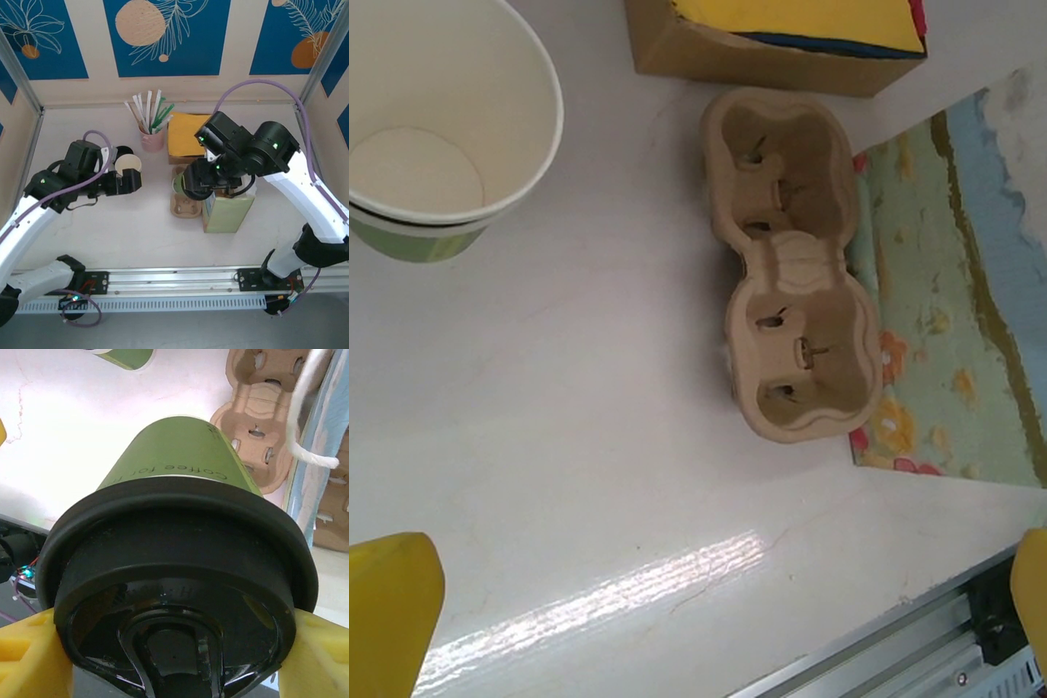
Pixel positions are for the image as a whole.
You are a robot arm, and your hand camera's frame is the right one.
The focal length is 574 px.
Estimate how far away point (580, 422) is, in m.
0.32
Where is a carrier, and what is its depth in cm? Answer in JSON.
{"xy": [796, 262], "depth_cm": 34.3}
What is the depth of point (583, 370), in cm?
32.6
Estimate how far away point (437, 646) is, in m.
0.28
